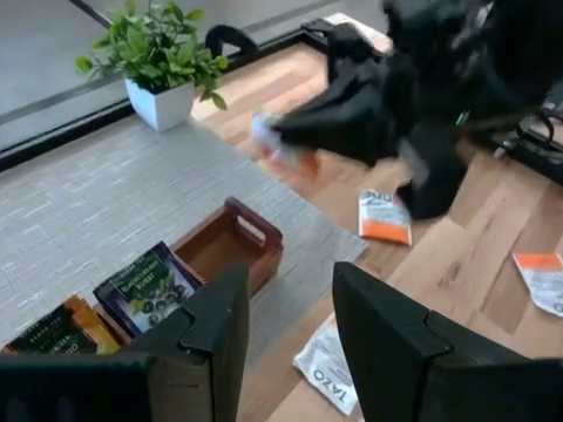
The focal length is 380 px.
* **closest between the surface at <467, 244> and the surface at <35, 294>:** surface at <35, 294>
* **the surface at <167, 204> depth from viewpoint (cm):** 44.8
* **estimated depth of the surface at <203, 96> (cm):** 50.6
